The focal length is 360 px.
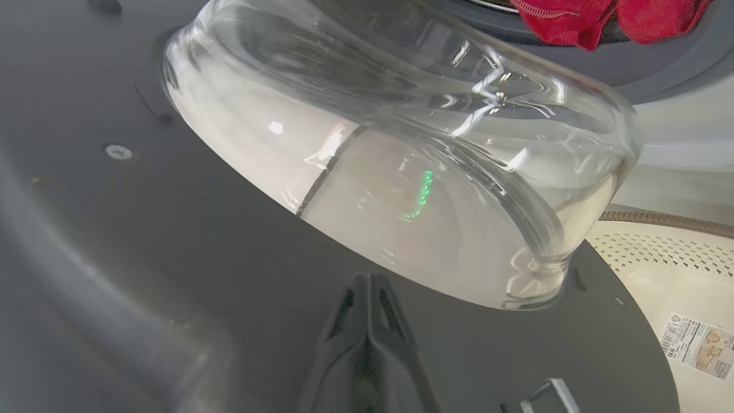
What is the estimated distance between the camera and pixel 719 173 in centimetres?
35.5

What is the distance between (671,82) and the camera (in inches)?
9.86

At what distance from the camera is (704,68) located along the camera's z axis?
9.13 inches

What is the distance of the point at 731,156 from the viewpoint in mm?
311

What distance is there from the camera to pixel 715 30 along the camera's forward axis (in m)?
0.207

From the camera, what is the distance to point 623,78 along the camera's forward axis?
0.278 metres

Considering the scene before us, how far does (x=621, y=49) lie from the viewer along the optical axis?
286 mm

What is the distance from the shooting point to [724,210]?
14.08 inches
